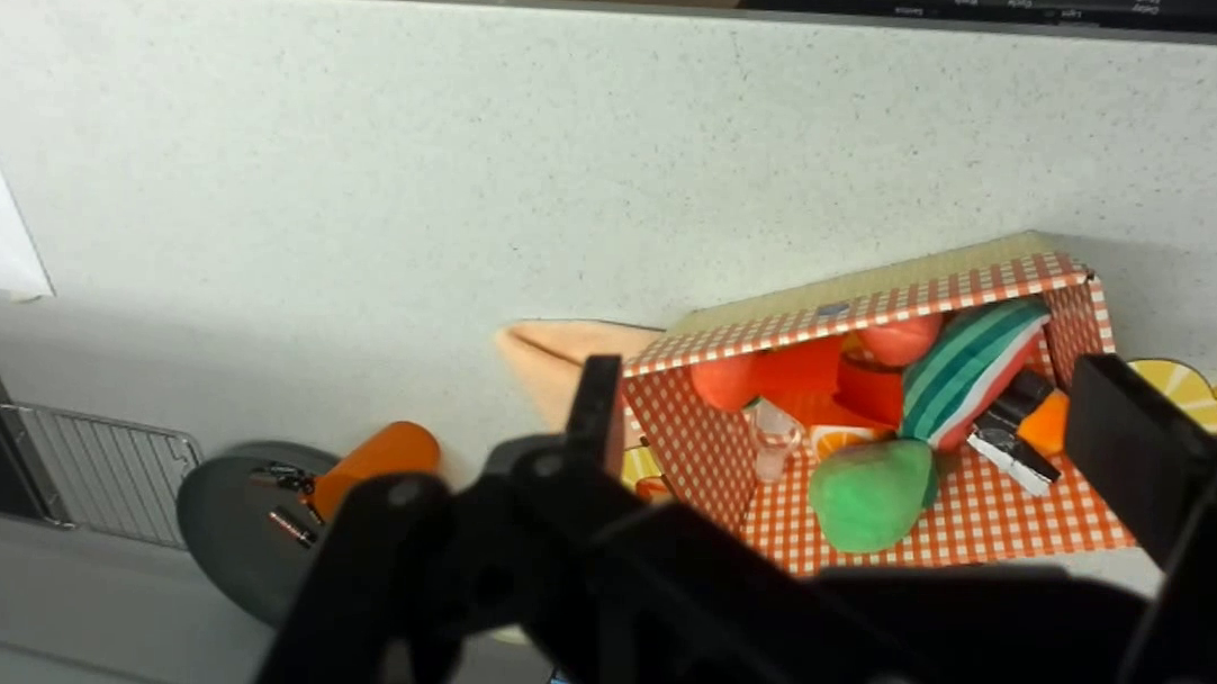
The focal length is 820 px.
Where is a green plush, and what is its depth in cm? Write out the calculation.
Location: (872, 497)
Edge pixels: (864, 443), (886, 549)
Span in the image = √((886 − 864)² + (549 − 443)²) = 108 px
Real span ≈ 6.3 cm
Distance = focal length × real span / span in the image = 820 × 6.3 / 108 = 47.8 cm
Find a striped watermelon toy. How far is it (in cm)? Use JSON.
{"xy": [968, 368], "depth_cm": 47.7}
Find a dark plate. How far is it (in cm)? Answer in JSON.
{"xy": [248, 532], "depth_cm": 80.0}
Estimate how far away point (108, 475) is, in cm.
83.2
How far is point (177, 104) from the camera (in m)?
0.593
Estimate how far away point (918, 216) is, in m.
0.502
